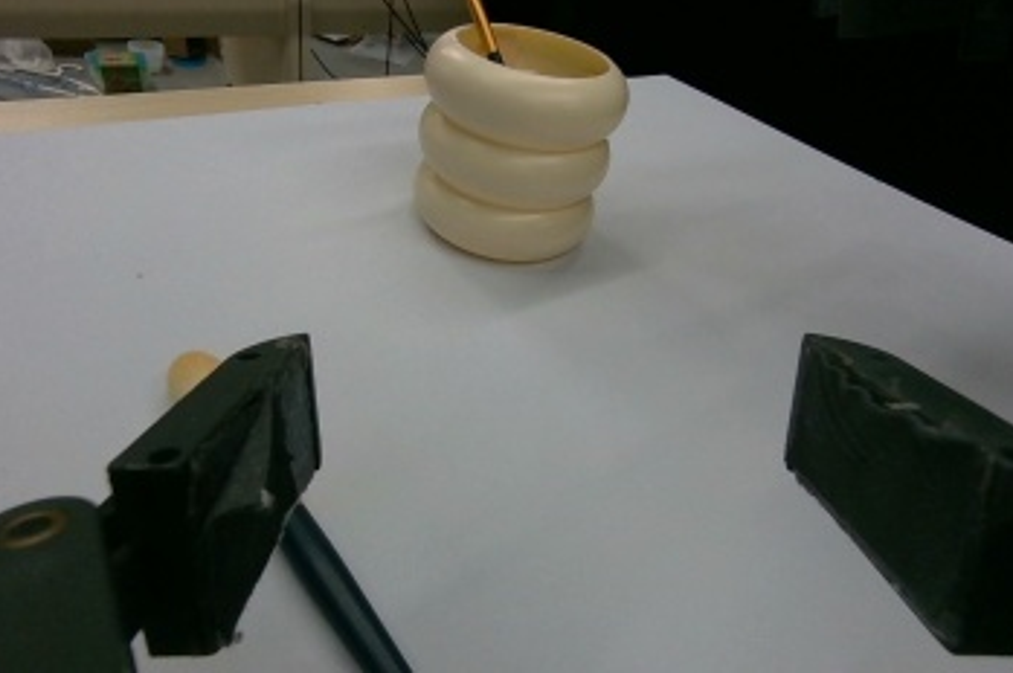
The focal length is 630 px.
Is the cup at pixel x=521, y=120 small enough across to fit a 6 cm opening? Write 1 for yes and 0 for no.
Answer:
0
